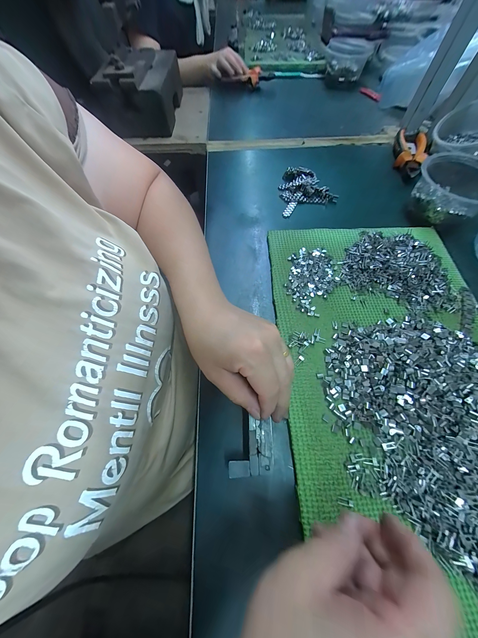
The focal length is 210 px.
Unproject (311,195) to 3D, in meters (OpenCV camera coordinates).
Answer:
(0.128, -0.220, 0.373)

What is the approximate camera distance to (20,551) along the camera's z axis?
0.11 m

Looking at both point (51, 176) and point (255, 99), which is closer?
point (51, 176)

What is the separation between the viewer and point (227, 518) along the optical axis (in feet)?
0.64

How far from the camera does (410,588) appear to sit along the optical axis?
3.89 inches

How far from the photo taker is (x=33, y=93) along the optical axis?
152mm

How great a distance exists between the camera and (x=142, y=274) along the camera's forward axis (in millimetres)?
187

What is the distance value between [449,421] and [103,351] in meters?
0.31

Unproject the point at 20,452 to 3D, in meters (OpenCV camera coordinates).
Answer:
(-0.125, 0.076, 0.120)

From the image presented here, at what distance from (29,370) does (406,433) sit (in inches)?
12.27

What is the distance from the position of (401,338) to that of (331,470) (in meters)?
0.15

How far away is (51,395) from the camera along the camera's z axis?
0.441ft

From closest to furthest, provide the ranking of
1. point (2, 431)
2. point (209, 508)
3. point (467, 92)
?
point (2, 431) → point (209, 508) → point (467, 92)

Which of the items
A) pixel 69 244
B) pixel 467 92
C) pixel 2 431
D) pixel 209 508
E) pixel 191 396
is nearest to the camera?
pixel 2 431

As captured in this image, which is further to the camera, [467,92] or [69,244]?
[467,92]

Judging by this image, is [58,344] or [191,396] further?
[191,396]

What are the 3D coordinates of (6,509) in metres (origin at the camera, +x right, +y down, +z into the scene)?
(-0.123, 0.101, 0.112)

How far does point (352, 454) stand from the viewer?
19.7 cm

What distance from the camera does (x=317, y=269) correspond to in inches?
11.32

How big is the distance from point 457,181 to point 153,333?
55.1cm

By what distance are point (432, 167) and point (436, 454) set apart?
428mm

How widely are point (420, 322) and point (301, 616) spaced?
280 millimetres

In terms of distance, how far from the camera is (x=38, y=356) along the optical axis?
0.14 metres
